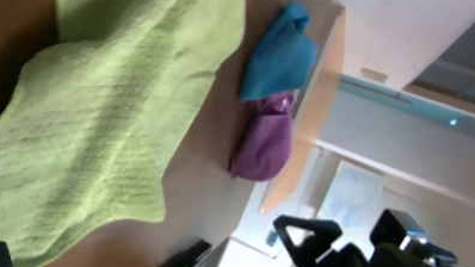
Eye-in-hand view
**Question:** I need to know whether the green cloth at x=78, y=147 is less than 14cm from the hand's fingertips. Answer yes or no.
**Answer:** no

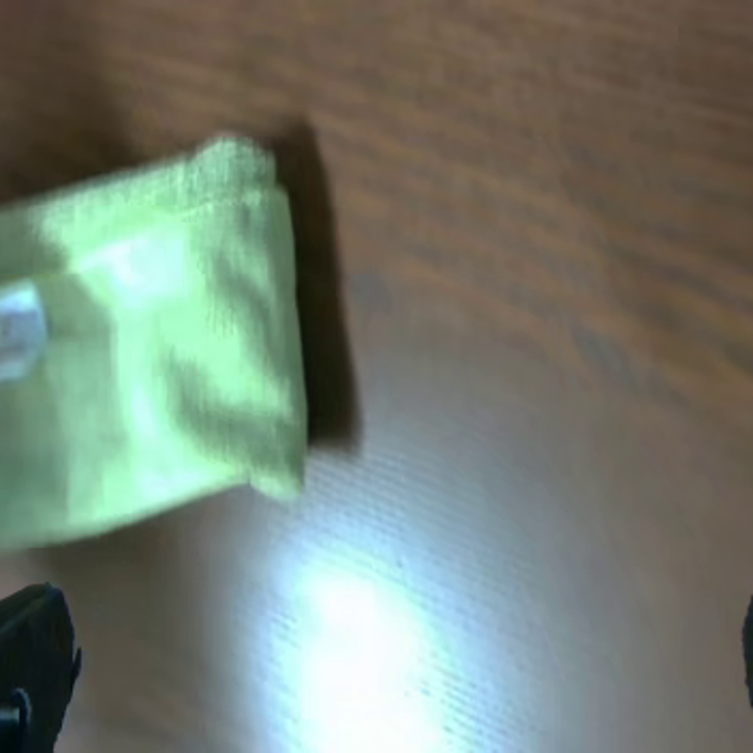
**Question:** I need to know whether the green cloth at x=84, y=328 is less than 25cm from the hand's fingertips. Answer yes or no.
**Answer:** yes

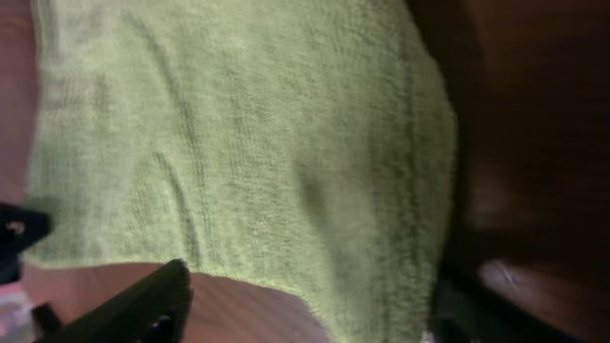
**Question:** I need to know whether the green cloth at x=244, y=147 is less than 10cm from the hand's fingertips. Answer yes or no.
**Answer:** yes

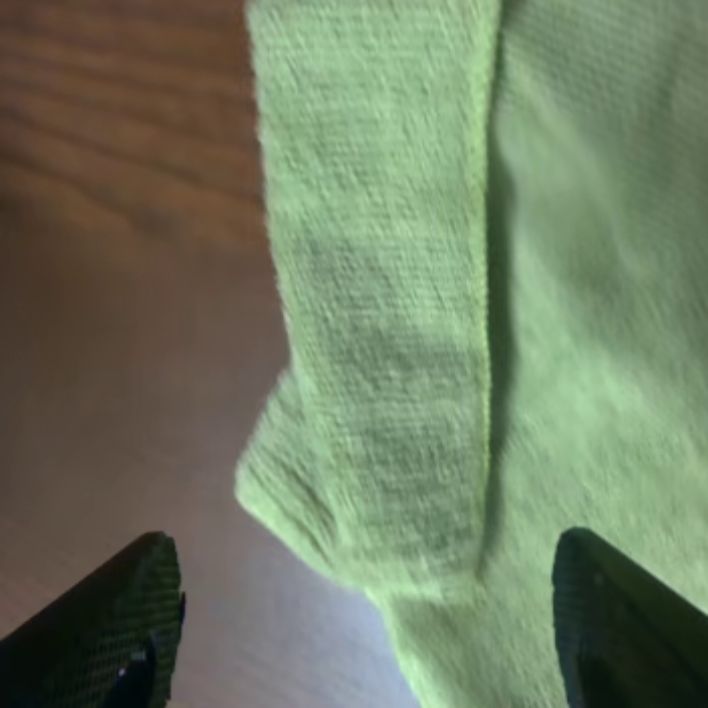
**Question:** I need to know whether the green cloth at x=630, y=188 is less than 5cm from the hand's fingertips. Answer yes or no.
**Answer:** no

